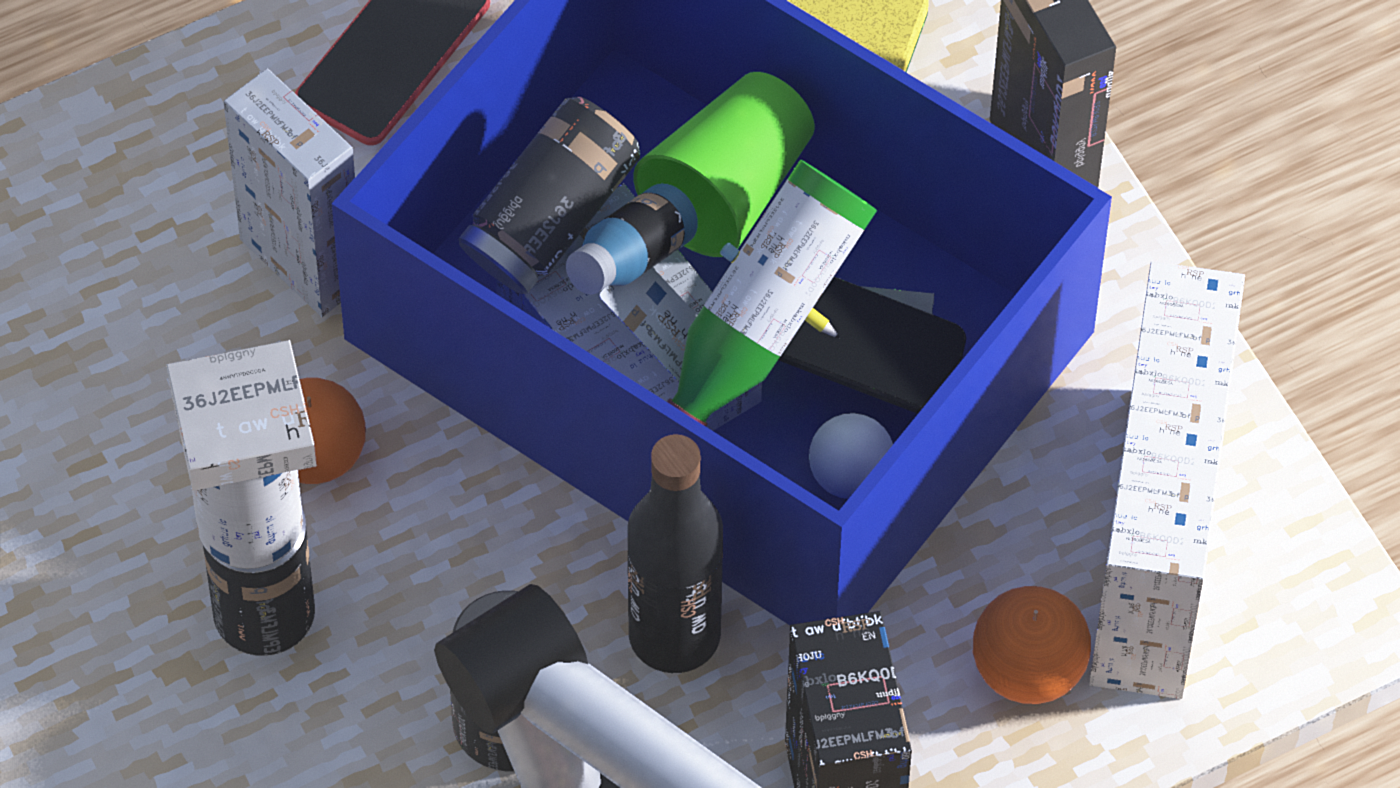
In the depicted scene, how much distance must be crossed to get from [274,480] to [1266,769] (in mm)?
1126

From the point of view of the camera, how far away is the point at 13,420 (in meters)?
3.729

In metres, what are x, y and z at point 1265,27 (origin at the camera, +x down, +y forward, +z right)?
(-0.302, 4.649, 0.465)

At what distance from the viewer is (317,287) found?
12.263 feet

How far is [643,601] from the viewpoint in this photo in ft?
11.708

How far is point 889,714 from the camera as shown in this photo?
3441 millimetres

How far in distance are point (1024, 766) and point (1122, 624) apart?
12.0 cm

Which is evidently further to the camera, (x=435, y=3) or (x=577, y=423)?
(x=435, y=3)

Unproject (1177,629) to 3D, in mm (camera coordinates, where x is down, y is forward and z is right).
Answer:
(148, 3551, 300)

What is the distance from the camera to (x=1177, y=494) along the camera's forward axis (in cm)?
351.9

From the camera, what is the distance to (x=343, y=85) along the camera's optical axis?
3853mm

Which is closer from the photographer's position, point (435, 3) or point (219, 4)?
point (435, 3)

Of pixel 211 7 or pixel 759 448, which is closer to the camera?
pixel 759 448

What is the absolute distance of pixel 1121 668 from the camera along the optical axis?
11.835ft

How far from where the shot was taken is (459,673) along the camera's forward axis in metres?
3.339

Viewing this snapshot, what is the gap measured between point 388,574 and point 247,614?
121mm

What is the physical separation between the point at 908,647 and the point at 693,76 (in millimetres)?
445

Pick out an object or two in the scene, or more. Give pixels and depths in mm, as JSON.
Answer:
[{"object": "box", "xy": [288, 185], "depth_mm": 3657}, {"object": "bottle", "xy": [675, 564], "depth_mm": 3515}]
